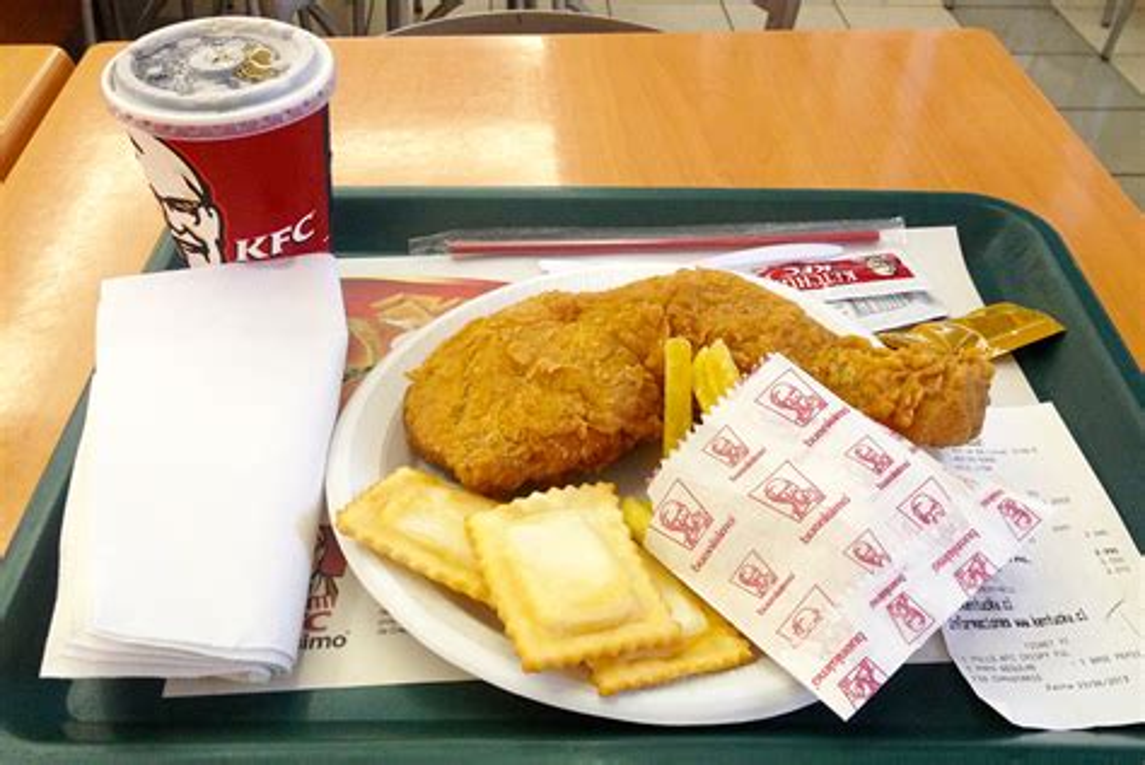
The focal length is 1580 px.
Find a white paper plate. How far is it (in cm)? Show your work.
Position in the image: (472, 623)
Endpoints: (370, 372), (689, 720)
Size in pixels = √((689 − 370)² + (720 − 372)²) = 472 px
Actual size ≈ 15.3 cm
Distance from the camera = focal length × actual size / size in pixels = 1580 × 15.3 / 472 = 51.2 cm
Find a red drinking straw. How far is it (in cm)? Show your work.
Position in the image: (641, 244)
Endpoints: (448, 249), (878, 235)
Size in pixels = √((878 − 448)² + (249 − 235)²) = 430 px
Actual size ≈ 19.4 cm
Distance from the camera = focal length × actual size / size in pixels = 1580 × 19.4 / 430 = 71.3 cm
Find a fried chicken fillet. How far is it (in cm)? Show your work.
Position in the image: (614, 363)
Endpoints: (407, 392), (981, 358)
Size in pixels = √((981 − 407)² + (392 − 358)²) = 575 px
Actual size ≈ 21.0 cm
Distance from the camera = focal length × actual size / size in pixels = 1580 × 21.0 / 575 = 57.7 cm
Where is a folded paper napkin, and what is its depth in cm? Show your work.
Position in the image: (201, 474)
Endpoints: (148, 672), (254, 266)
Size in pixels = √((254 − 148)² + (672 − 266)²) = 420 px
Actual size ≈ 14.4 cm
Distance from the camera = focal length × actual size / size in pixels = 1580 × 14.4 / 420 = 54.2 cm
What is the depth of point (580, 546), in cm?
51.6
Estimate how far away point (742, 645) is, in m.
0.51
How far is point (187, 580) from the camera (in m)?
0.51
